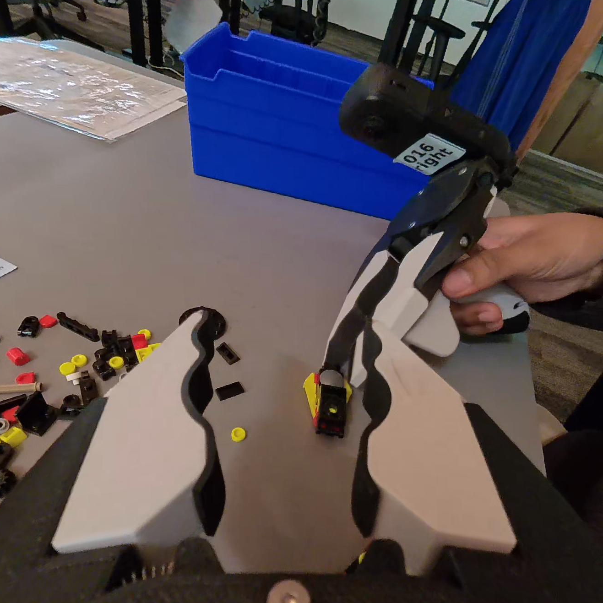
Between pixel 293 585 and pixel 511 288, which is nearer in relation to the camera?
pixel 293 585

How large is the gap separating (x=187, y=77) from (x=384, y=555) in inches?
15.64

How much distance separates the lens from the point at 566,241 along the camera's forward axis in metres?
0.248

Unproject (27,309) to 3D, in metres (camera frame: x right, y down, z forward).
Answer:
(-0.177, 0.007, 0.236)

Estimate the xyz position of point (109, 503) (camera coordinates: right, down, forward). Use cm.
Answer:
(-3.5, 3.7, 6.2)

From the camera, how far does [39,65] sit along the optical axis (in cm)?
54.9

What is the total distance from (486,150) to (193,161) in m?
0.285

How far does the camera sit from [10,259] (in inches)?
10.47

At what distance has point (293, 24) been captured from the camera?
3178mm

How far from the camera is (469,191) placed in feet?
0.753

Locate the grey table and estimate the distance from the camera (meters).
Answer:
[122, 217], 0.333 meters

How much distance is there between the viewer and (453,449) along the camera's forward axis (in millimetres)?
75

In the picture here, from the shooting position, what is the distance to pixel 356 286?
0.911 feet

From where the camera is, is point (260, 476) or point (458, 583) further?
point (260, 476)

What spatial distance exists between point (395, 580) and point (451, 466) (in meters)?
0.029

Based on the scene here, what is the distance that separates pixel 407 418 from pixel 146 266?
0.261 m

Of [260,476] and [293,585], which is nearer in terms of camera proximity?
[293,585]

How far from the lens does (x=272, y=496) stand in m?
0.180

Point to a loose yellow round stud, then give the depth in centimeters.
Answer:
[237, 434], 20.0 centimeters
